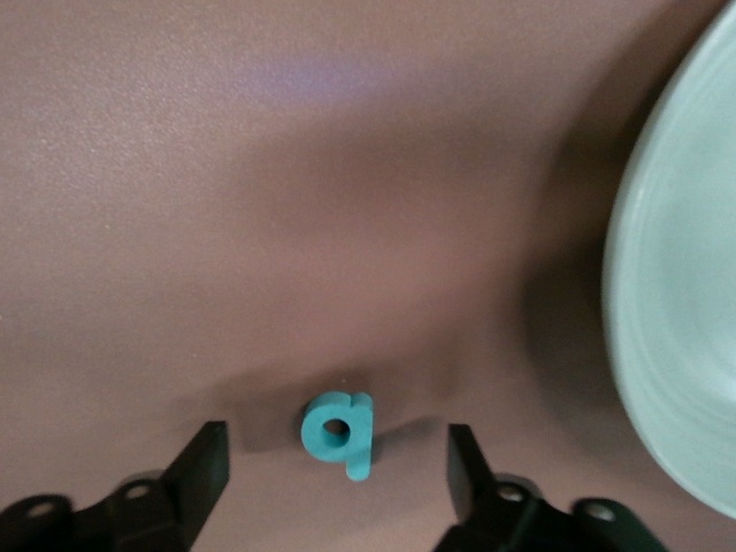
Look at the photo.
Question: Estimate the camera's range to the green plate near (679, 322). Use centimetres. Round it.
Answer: Approximately 15 centimetres

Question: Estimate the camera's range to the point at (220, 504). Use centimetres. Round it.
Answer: Approximately 17 centimetres

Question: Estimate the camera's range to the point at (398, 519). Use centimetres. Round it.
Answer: Approximately 17 centimetres

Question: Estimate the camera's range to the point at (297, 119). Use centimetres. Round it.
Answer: Approximately 13 centimetres

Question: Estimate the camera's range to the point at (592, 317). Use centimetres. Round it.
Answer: Approximately 15 centimetres

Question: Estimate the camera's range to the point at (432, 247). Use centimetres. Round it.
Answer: Approximately 14 centimetres

